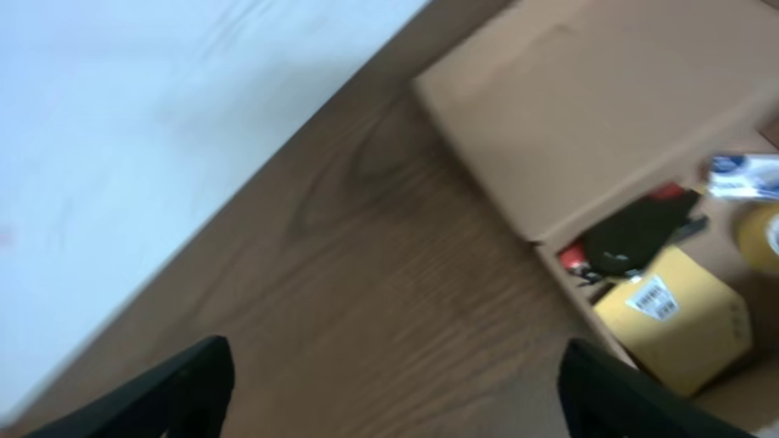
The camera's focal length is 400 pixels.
Prompt: offset fingertips→the box at (597, 91), gripper frame, all three axes
(in centimetres) Count right and down and forward as positive.
Response: 13.7, -3.3, 20.3

